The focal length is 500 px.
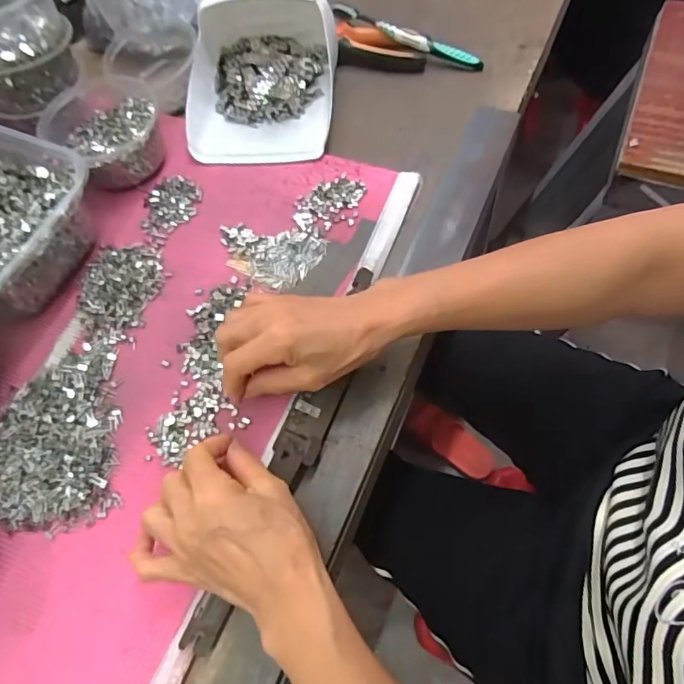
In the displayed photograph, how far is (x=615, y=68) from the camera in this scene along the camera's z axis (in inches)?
45.02

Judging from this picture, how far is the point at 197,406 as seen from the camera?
0.41m

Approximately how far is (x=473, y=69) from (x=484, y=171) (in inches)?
6.18

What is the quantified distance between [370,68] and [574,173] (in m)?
0.48

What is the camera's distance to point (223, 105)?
56.4 centimetres

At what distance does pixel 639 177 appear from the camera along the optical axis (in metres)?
0.54

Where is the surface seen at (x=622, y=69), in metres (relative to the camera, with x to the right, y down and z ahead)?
(0.649, -0.625, 1.146)

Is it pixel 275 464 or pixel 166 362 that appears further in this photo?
pixel 166 362

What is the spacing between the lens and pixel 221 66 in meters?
0.58

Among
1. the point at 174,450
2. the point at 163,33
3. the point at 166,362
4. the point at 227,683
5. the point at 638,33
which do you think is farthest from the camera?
the point at 638,33

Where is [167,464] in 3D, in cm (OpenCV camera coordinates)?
(-13.5, 9.7, 39.1)

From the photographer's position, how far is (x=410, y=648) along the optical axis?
3.040ft

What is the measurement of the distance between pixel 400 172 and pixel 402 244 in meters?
0.08

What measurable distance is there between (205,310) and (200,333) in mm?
23

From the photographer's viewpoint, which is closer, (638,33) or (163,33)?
(163,33)

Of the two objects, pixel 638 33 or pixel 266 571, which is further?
pixel 638 33

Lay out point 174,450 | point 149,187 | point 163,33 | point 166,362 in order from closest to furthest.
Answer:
point 174,450
point 166,362
point 149,187
point 163,33

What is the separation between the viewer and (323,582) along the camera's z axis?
0.29 meters

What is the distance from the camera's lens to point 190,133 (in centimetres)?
53.2

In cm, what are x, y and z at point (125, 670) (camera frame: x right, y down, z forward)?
(-14.5, 22.2, 33.3)

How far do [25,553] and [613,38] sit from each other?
134.1 cm

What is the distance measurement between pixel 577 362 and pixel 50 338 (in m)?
0.54

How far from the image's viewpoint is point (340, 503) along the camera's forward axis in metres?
0.37
